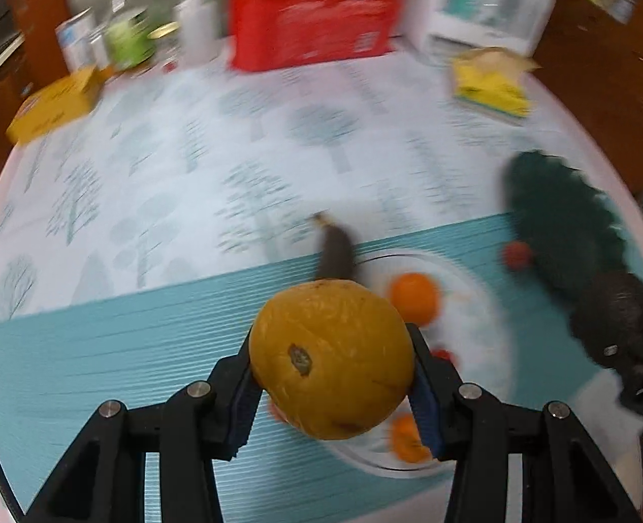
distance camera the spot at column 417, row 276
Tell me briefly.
242mm, roughly.
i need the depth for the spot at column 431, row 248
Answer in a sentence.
The spot at column 431, row 248 sits about 292mm away.
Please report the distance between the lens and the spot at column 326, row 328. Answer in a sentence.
The spot at column 326, row 328 sits about 85mm away.
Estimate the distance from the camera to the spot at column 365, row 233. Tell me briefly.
Depth: 293mm.
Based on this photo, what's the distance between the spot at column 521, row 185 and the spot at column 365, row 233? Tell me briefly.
About 224mm apart.
